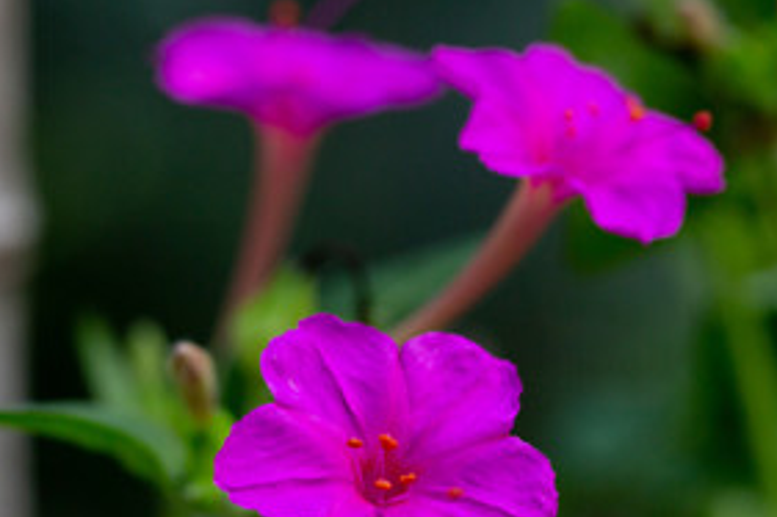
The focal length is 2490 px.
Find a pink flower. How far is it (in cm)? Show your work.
Pixel: (388, 454)
Endpoints: (255, 410), (554, 512)
Size in the image = √((554 - 255)² + (512 - 410)²) = 316 px
Real size ≈ 2.3 cm
Depth = focal length × real size / size in the image = 2490 × 2.3 / 316 = 18.1 cm
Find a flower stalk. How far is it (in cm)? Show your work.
Pixel: (266, 214)
Endpoints: (222, 341), (291, 131)
Size in the image = √((291 - 222)² + (341 - 131)²) = 221 px
Real size ≈ 2.0 cm
Depth = focal length × real size / size in the image = 2490 × 2.0 / 221 = 22.5 cm
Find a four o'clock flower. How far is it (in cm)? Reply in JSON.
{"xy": [288, 100], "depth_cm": 21.7}
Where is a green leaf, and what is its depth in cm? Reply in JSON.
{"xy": [89, 432], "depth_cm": 18.8}
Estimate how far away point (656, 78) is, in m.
0.215
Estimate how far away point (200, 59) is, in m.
0.212
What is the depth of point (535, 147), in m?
0.192
